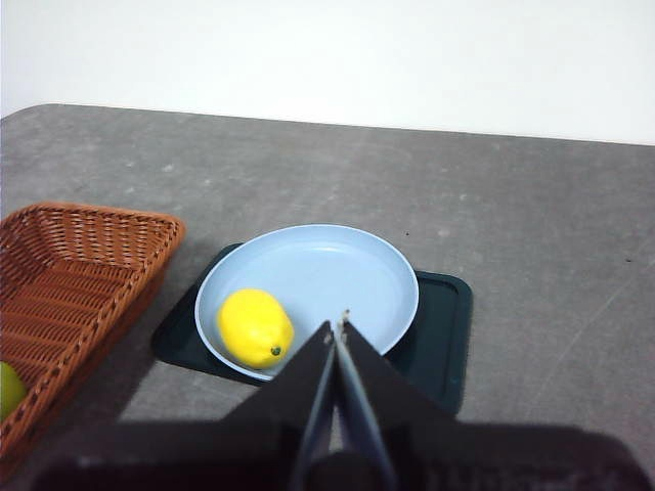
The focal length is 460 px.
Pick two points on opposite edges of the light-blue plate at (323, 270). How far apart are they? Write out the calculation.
Actual size ≈ 19.6 cm
Edges: (195, 322), (414, 272)
Apparent size = √((414 − 195)² + (322 − 272)²) = 225 px
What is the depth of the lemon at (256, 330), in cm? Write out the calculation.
Actual size ≈ 6.6 cm
Edges: (234, 292), (275, 364)
Apparent size = √((275 − 234)² + (364 − 292)²) = 83 px
Distance from the camera = focal length × actual size ÷ apparent size = 460 × 6.6 ÷ 83 = 36.6 cm
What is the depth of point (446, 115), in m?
0.718
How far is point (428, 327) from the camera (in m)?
0.406
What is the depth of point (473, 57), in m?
0.659
